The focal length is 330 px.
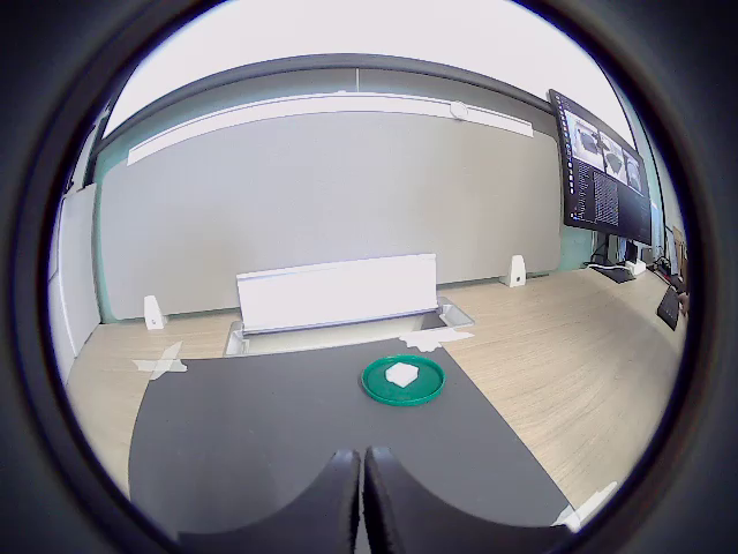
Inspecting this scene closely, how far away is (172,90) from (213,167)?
24.5cm

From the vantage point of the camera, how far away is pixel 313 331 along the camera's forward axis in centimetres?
48.9

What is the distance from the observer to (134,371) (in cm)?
30.7

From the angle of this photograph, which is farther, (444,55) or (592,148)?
(592,148)

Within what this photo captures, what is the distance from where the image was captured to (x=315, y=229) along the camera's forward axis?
1.554 feet

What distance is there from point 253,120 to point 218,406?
0.390m

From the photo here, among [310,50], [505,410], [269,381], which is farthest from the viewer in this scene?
[310,50]

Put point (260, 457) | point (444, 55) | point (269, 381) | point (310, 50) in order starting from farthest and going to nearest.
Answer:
point (444, 55) → point (310, 50) → point (269, 381) → point (260, 457)

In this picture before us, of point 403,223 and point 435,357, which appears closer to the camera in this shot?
point 435,357

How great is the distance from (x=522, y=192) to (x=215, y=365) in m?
0.589

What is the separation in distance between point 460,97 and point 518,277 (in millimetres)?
370

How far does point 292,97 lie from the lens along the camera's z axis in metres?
0.388

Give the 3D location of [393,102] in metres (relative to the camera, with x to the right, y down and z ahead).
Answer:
(0.033, -0.286, 0.426)

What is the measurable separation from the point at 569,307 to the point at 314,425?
0.458 metres

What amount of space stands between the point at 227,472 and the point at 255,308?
31.2cm

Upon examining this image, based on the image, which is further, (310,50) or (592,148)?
(592,148)

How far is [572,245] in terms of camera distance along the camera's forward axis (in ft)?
2.187

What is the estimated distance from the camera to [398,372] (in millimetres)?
344

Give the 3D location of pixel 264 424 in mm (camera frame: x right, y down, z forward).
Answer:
(-101, 130, 264)

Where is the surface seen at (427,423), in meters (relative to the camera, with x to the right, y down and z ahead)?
(0.049, 0.123, 0.267)

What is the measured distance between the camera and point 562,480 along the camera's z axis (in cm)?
15.2

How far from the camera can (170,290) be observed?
441 mm

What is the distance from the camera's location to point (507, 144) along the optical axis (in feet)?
1.620
